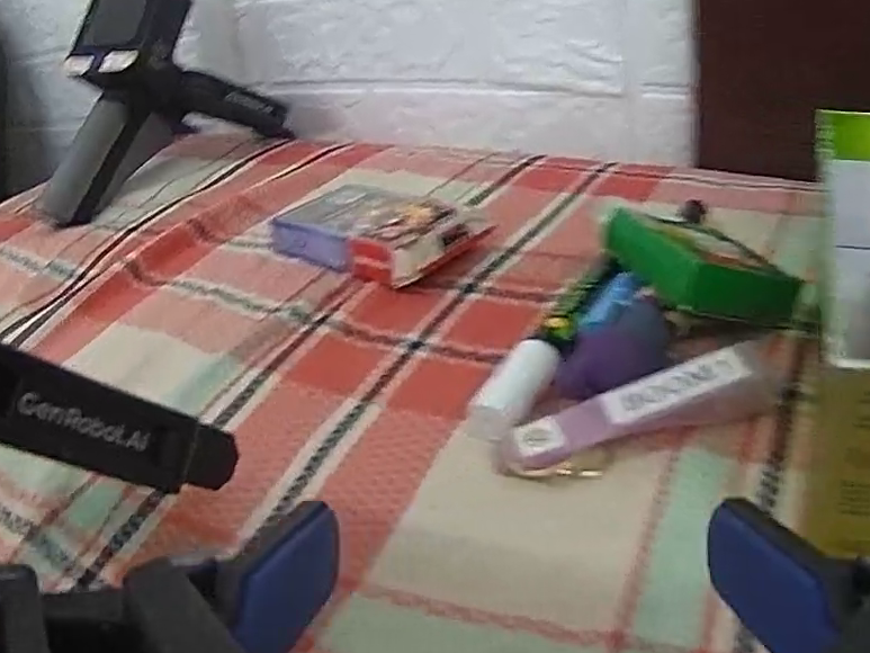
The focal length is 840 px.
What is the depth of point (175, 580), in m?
0.085
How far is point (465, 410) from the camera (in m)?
0.297
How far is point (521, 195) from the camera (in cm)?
46.6
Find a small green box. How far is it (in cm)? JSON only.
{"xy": [696, 270], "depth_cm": 29.5}
